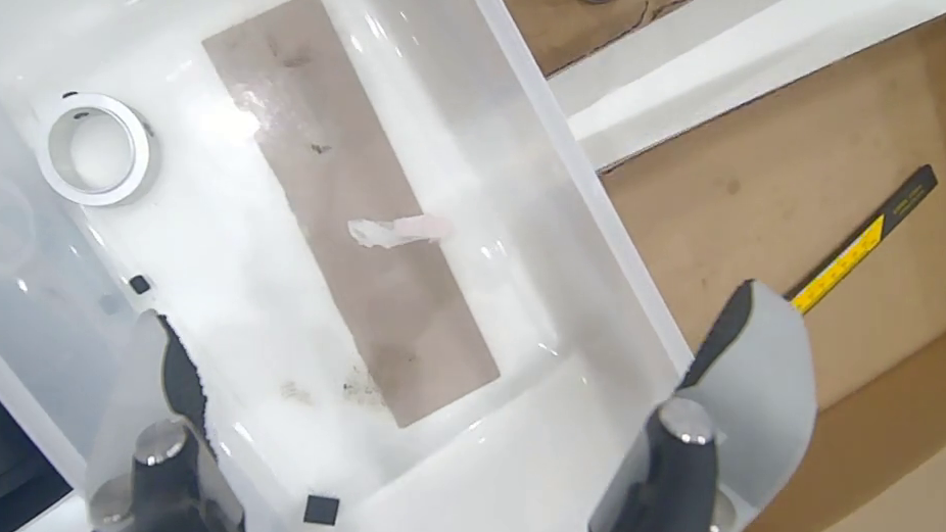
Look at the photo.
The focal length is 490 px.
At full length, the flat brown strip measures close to 8.5 inches.
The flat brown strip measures 2.2 inches across.
